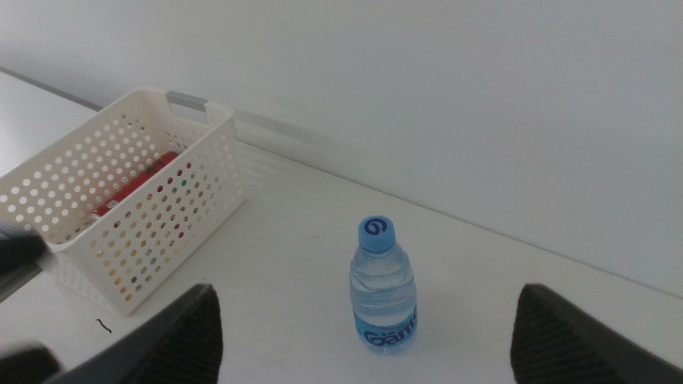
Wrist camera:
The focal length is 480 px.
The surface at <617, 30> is 270 mm above the table.
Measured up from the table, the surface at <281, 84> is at 139 mm.
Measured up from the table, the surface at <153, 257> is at 46 mm.
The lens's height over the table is 448 mm.
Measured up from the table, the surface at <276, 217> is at 0 mm.
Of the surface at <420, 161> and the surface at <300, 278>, the surface at <420, 161> is higher.
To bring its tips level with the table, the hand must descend 344 mm.
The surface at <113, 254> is 93 mm above the table.
